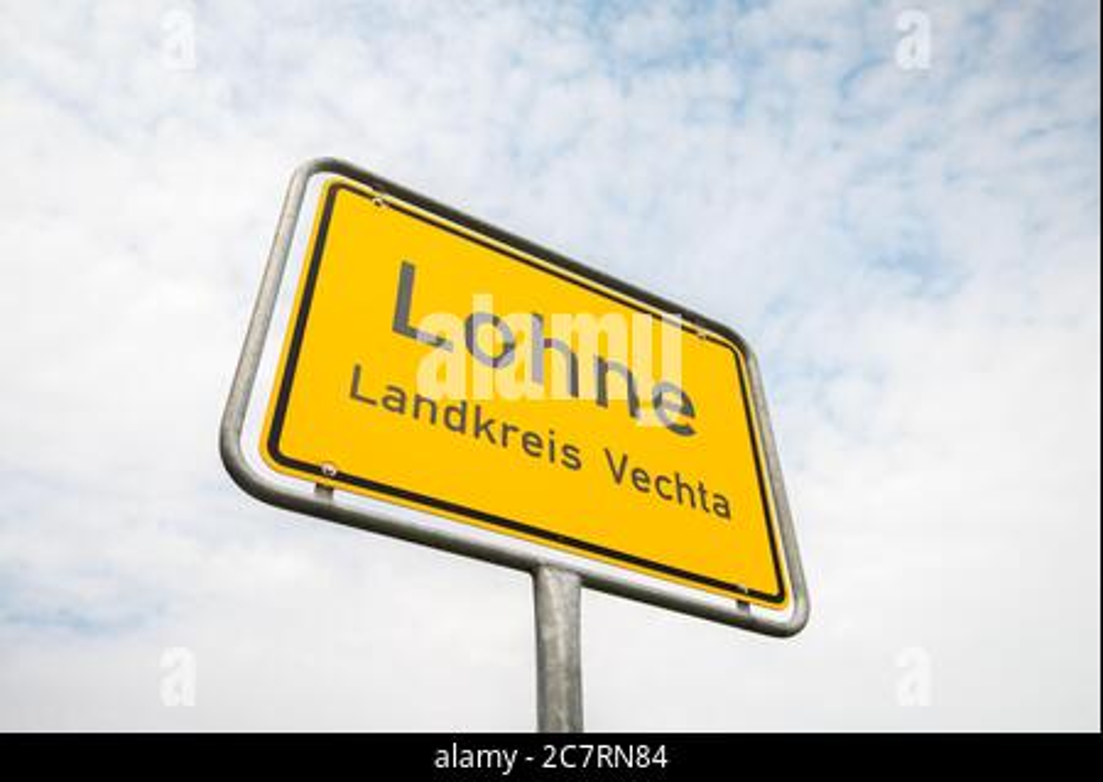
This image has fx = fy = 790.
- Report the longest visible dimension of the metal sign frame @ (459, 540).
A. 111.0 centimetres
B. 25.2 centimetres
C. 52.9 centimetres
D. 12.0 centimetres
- A. 111.0 centimetres
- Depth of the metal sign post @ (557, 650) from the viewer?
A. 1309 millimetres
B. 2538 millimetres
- A. 1309 millimetres
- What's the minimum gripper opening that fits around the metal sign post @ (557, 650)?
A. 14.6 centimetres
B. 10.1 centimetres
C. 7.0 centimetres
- C. 7.0 centimetres
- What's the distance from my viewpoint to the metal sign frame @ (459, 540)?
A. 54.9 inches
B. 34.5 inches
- A. 54.9 inches
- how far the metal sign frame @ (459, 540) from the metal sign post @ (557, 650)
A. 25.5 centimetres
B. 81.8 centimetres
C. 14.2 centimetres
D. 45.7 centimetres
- A. 25.5 centimetres
